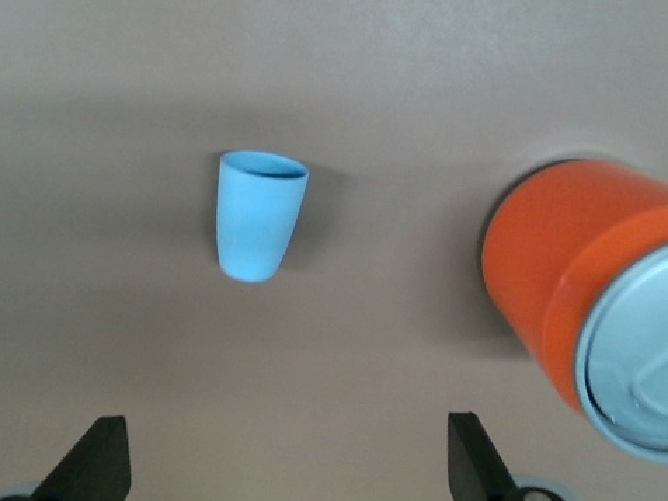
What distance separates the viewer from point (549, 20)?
469 millimetres

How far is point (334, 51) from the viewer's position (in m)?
0.478

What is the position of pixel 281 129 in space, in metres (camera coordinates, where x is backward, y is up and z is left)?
(-0.502, 0.113, 0.049)

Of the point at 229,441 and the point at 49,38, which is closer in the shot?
the point at 49,38

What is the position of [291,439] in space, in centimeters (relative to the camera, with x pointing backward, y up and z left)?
(-62.2, -21.4, 4.9)

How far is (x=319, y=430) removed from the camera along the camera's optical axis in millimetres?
617

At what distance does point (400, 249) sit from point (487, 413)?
0.719 ft

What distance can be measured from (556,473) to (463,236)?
1.036 ft

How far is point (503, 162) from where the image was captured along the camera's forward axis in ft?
1.682

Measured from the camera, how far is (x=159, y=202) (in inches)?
20.73

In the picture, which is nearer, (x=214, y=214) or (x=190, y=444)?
(x=214, y=214)

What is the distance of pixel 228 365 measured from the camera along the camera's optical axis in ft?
1.932

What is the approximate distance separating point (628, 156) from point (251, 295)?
0.389 meters

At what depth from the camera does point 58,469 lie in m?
0.122

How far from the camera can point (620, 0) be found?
1.520ft

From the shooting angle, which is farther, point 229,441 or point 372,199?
point 229,441

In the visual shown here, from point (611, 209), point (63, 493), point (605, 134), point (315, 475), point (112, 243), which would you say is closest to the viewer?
point (63, 493)

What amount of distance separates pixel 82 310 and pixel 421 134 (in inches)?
15.38

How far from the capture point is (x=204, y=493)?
64.8 centimetres

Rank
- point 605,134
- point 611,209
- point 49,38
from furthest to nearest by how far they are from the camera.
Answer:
point 605,134, point 49,38, point 611,209

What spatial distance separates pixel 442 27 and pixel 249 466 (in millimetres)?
513

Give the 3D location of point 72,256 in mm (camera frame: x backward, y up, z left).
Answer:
(-544, -5, 265)

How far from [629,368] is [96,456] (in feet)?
1.093
